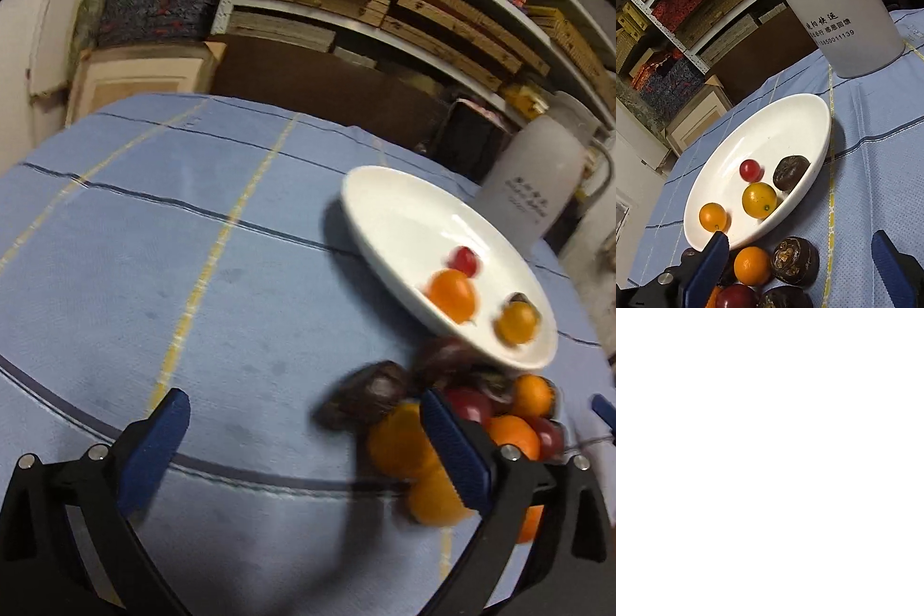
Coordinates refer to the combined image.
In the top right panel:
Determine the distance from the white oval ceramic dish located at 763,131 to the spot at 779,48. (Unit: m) approx. 0.862 m
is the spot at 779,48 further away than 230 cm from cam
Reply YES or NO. NO
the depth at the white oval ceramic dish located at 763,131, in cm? approx. 37.7 cm
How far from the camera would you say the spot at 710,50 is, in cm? approx. 119.8 cm
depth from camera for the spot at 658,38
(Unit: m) approx. 1.377 m
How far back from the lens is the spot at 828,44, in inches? approx. 12.1 in
